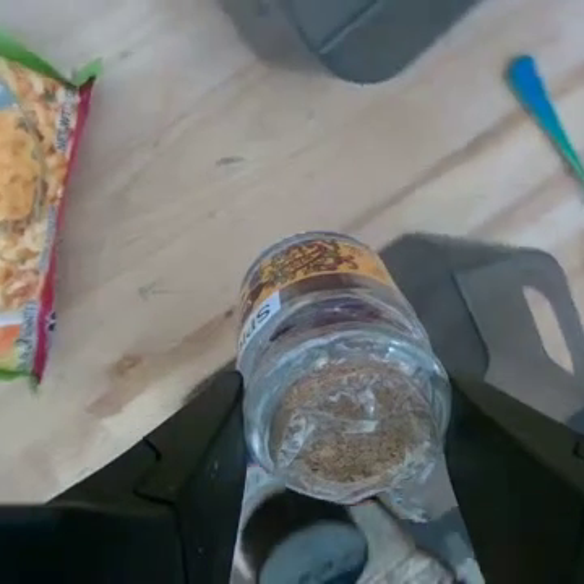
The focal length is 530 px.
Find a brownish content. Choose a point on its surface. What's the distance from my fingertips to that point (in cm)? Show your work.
Where the fingertips would meet: pixel (338, 389), depth ≈ 11.0 cm
Brownish content: pixel (352, 424), depth ≈ 9.2 cm
Ahead = object depth - fingertip depth = 9.2 - 11.0 = -1.8 cm
Right of the fingertips ≈ 0.1 cm
Down from the fingertips ≈ 0.3 cm
Straight-line distance = √(ahead² + right² + down²) = √((-1.8)² + 0.1² + 0.3²) = 1.8 cm
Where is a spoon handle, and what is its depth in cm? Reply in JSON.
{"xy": [524, 80], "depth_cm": 27.8}
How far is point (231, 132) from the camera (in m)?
0.24
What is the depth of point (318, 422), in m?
0.09
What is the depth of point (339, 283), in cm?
10.9
